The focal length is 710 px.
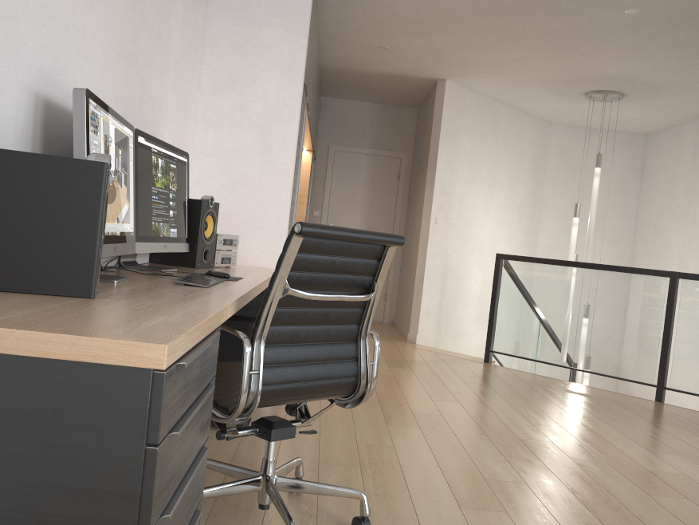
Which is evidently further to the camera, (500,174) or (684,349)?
(500,174)

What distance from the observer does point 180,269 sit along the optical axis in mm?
3177

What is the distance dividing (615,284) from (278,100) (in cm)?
319

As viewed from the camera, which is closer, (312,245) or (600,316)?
(312,245)

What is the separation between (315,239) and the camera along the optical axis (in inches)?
80.1

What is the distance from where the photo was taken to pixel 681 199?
25.6ft

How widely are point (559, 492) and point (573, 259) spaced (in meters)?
4.44

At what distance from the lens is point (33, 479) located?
3.81ft

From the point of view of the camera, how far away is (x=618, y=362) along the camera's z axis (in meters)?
5.64

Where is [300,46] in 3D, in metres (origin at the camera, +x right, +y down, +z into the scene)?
(-0.28, -1.26, 4.13)

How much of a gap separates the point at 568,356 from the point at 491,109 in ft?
10.2

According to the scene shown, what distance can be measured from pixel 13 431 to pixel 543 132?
27.2 ft

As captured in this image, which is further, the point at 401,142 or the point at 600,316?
the point at 401,142

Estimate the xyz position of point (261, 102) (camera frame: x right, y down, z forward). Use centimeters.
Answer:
(-52, -94, 414)

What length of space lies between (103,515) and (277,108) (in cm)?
325

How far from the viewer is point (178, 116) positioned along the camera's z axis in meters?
3.71

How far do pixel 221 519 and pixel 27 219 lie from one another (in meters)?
1.21

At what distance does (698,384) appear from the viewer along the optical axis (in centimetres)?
522

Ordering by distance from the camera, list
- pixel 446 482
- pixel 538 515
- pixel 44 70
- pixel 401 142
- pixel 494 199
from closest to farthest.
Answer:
pixel 44 70 → pixel 538 515 → pixel 446 482 → pixel 494 199 → pixel 401 142

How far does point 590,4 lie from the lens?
4700 mm

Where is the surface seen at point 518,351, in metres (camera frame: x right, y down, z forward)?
(1.49, 0.79, 6.24)

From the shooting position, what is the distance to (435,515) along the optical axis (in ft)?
8.43

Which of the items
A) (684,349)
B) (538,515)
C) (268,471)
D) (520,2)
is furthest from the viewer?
(684,349)
